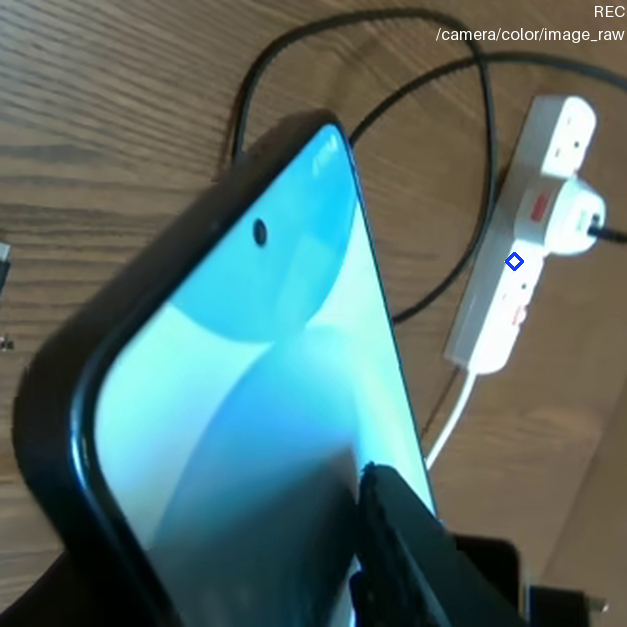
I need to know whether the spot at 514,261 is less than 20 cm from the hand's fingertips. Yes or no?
No.

